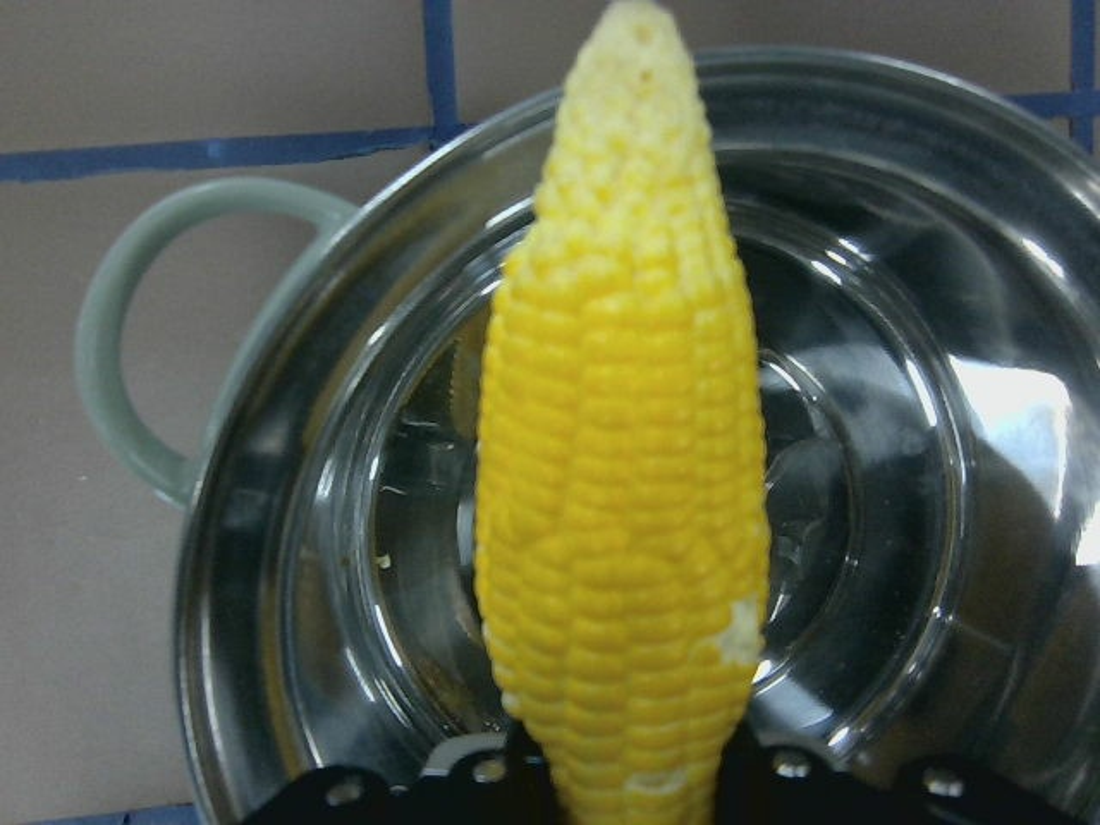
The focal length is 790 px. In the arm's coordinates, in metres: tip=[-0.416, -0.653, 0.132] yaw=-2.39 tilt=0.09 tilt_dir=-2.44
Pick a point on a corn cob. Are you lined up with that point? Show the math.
Corn cob: pixel (621, 562)
Where the gripper would land: (616, 700)
Offset right in the picture ≈ -0.007 m
Offset up in the picture ≈ 0.042 m
Picture right, in the arm's axes = (cos(yaw), sin(yaw)) = (cos(-2.39), sin(-2.39)) = (-0.731, -0.683)
Picture up, in the arm's axes = (-sin(yaw), cos(yaw)) = (0.683, -0.731)
Move = offset right × picture right + offset up × picture up = -0.007 × (-0.731, -0.683) + 0.042 × (0.683, -0.731) = (0.034, -0.026) m
Target = tip + move = (-0.416, -0.653) + (0.034, -0.026) = (-0.382, -0.679) m
Length of the move = √(0.034² + (-0.026)²) = 0.043 m
Lined up (within 0.02 m)? 0.043 ≥ 0.02, so no
